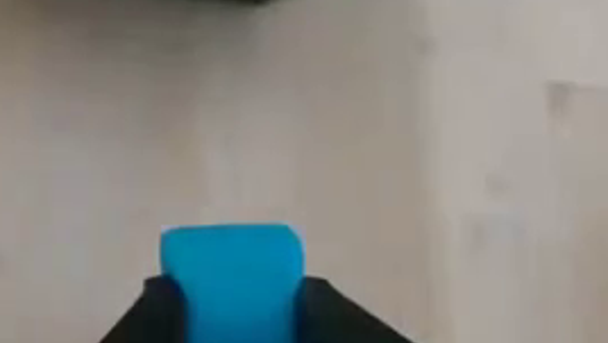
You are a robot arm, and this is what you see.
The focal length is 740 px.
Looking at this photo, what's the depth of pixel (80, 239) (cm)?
18.5 centimeters
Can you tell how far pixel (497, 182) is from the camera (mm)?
244 millimeters
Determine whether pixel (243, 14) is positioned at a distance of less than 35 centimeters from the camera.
Yes
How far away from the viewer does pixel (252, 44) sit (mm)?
220 millimeters
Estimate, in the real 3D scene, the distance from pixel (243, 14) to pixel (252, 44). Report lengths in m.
0.010 meters
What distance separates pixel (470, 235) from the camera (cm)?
23.4 centimeters
